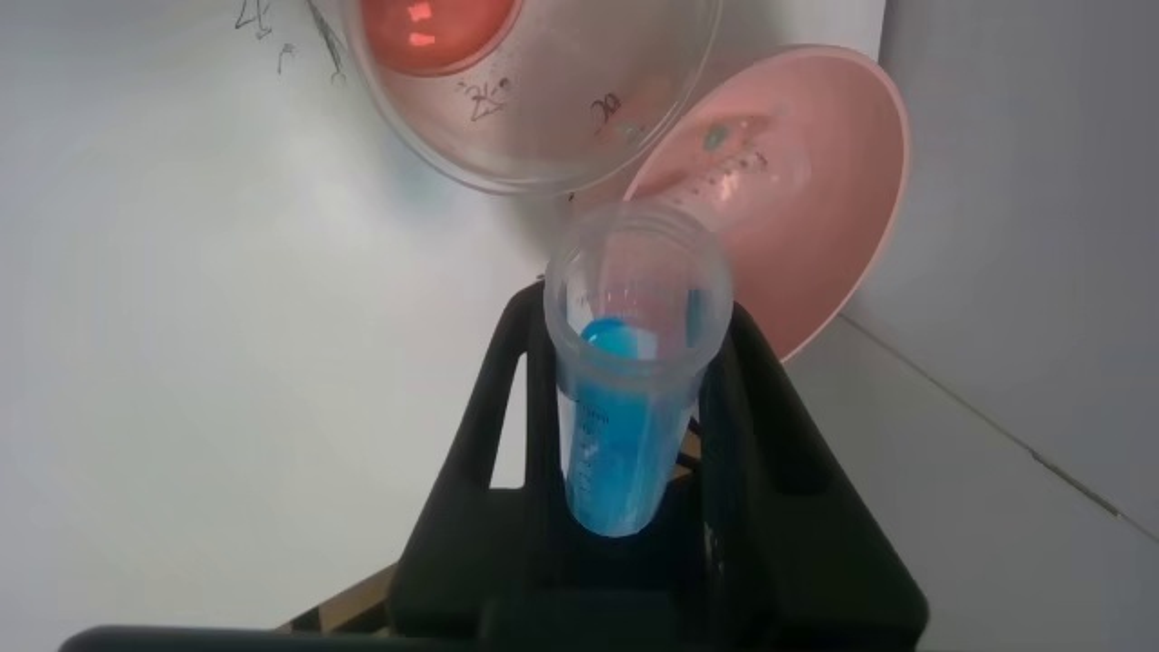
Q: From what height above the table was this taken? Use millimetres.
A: 221 millimetres
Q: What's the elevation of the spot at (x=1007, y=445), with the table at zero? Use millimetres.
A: 134 millimetres
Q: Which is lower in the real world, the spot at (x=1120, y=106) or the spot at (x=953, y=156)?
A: The spot at (x=953, y=156)
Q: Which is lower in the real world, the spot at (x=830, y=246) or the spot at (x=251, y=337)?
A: The spot at (x=251, y=337)
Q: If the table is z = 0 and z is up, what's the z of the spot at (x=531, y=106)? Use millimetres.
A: 0 millimetres
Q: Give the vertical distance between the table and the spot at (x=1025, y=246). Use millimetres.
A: 101 millimetres
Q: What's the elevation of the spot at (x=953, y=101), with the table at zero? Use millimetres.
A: 46 millimetres
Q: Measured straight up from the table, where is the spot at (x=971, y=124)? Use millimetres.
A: 58 millimetres
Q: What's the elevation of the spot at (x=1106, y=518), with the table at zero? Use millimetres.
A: 189 millimetres
